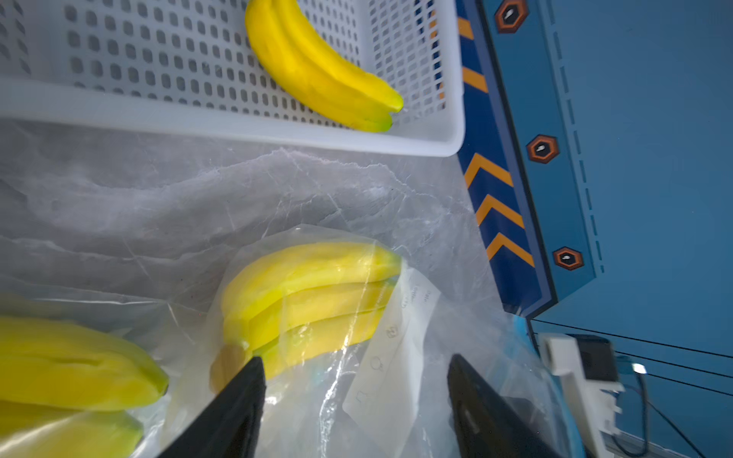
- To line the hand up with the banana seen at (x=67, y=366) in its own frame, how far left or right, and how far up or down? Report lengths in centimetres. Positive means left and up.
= +15.7, -3.8
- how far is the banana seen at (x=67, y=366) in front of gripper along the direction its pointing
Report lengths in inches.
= 1.1
